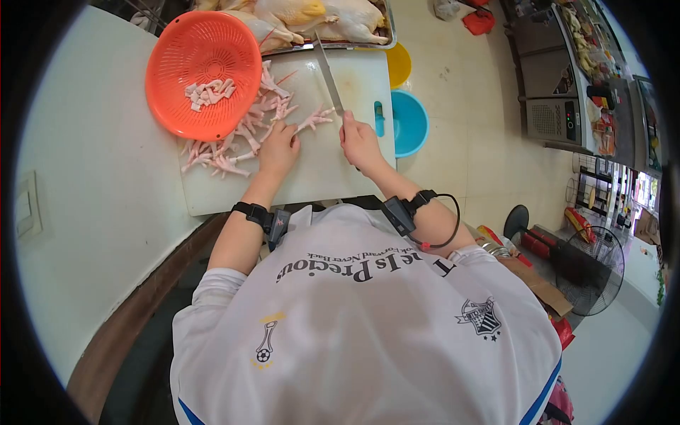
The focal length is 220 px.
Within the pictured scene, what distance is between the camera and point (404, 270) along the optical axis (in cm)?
25.8

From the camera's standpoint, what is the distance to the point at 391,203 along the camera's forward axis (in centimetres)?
37.2

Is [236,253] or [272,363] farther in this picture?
[236,253]

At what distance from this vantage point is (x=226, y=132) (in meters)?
0.40

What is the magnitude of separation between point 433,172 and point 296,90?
1.31 meters

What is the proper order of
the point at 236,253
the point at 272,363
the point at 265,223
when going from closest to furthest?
the point at 272,363 → the point at 236,253 → the point at 265,223

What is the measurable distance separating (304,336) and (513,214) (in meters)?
2.52

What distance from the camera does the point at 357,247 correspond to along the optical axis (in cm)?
32.6

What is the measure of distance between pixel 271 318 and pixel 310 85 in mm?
511

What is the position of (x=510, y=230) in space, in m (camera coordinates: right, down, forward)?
(1.778, 0.181, 1.830)

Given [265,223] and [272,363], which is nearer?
[272,363]

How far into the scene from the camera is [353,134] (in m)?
0.40

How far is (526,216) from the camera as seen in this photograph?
185.6 cm

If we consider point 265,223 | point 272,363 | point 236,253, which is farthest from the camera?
point 265,223

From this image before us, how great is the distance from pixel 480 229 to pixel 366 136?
5.910ft

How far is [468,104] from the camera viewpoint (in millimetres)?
1358

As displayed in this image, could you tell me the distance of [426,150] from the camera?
1456mm

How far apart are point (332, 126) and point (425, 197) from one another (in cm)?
28.9

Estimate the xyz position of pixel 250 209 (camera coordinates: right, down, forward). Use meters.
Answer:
(-0.179, -0.008, 0.386)

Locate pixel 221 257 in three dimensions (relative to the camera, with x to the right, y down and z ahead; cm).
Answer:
(-21.7, 7.8, 33.4)

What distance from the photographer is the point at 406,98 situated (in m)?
1.06

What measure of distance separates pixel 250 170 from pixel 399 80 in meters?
0.92
